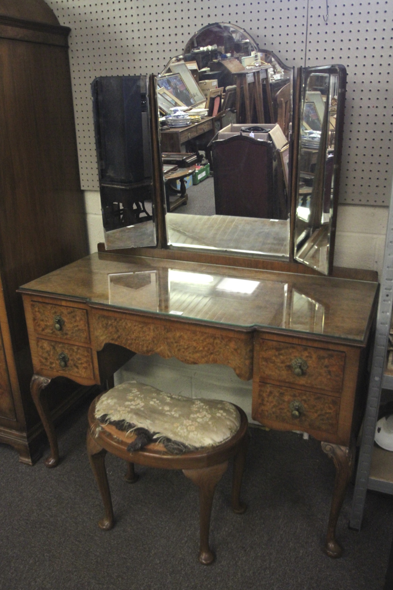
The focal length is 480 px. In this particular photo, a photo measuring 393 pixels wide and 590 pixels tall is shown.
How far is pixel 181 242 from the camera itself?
2.12 metres

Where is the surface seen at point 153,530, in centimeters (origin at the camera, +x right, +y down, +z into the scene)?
(-16, 91, 183)

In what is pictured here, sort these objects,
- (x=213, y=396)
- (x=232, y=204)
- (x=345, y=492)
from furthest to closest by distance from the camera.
(x=213, y=396), (x=232, y=204), (x=345, y=492)

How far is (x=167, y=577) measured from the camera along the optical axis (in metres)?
1.65

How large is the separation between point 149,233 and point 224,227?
1.18 ft

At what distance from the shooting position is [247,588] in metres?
1.60

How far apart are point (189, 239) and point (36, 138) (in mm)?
773

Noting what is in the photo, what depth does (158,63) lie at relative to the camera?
1.95 meters

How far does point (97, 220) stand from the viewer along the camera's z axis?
2368mm

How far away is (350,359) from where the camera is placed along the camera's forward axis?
1.44m

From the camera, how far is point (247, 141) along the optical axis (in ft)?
6.04

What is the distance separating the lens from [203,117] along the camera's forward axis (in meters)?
1.88

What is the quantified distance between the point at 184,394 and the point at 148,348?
797mm

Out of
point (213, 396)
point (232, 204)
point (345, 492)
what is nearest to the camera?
point (345, 492)

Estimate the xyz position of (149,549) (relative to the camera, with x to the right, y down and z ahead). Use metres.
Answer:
(-0.17, 0.94, 1.75)

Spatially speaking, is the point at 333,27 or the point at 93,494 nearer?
the point at 333,27

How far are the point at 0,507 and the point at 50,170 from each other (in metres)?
1.44

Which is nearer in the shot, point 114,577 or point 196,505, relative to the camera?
point 114,577

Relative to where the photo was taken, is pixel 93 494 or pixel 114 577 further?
pixel 93 494

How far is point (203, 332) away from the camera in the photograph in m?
1.60

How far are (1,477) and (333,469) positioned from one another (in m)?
1.47

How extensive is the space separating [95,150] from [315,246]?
1.11m

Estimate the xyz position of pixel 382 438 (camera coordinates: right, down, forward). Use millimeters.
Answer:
(760, 585, 1936)
